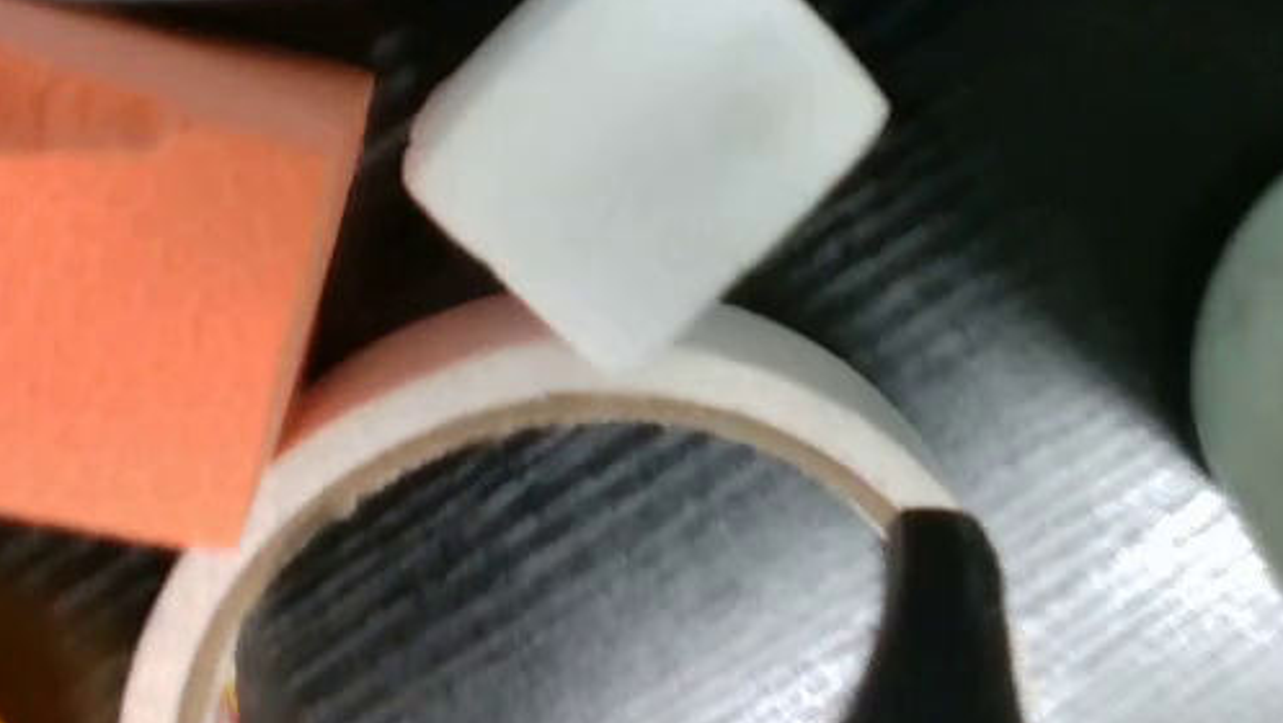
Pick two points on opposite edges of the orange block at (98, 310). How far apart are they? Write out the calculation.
Physical size ~ 4.4 cm
Edge pixels: (56, 523), (154, 34)
Apparent size = sqrt((154 - 56)**2 + (523 - 34)**2) = 499 px
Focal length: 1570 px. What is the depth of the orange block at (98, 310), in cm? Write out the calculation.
Depth = focal length * physical size / apparent size = 1570 * 4.4 / 499 = 13.8 cm
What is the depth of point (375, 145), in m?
0.16
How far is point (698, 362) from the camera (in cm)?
15.7
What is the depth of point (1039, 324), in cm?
18.3
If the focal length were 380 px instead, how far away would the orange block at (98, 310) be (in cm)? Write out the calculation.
Depth = focal length * physical size / apparent size = 380 * 4.4 / 499 = 3.4 cm
